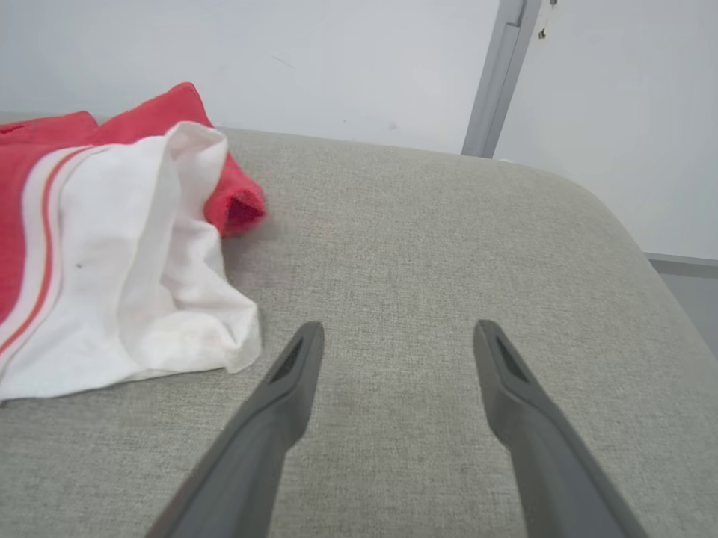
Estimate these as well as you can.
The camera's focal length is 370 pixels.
d(pixel (246, 32), the garment near (99, 261))	409 mm
the garment near (99, 261) observed depth	159 mm
camera depth of pixel (564, 96)	553 mm
estimated depth of pixel (60, 213)	162 mm
range to pixel (333, 240)	248 mm
